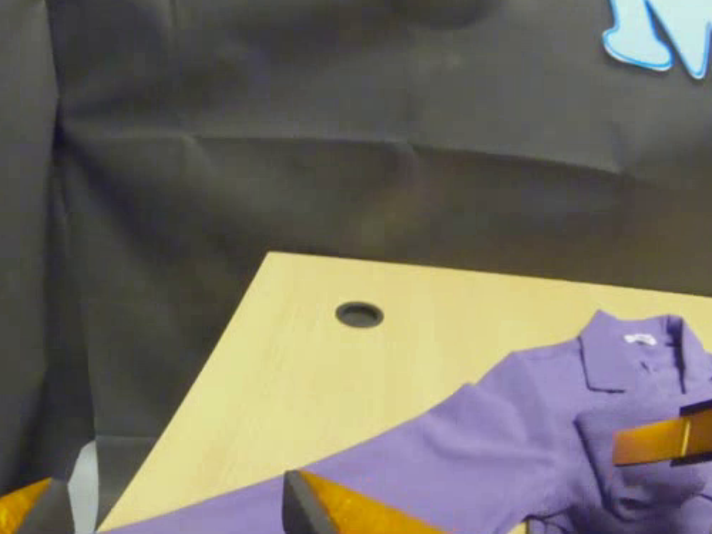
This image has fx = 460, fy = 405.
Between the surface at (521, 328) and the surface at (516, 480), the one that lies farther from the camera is the surface at (521, 328).
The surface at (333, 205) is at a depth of 0.68 m.
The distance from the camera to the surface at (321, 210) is 0.68 m.
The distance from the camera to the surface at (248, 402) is 0.34 m.
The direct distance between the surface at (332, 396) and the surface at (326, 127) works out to 0.44 m.
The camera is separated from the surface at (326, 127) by 0.64 m.
